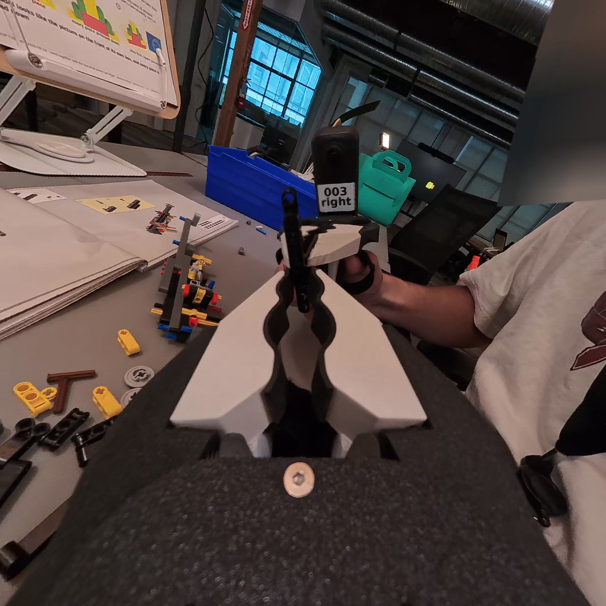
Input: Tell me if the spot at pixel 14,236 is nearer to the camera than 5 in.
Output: nope
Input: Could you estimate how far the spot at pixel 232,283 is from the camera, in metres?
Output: 0.342
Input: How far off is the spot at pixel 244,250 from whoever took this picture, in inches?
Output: 17.2
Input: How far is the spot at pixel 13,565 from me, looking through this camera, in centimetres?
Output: 10.2
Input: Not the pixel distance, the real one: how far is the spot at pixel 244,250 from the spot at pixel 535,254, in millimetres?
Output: 415
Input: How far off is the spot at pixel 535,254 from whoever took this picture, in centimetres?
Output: 32.7
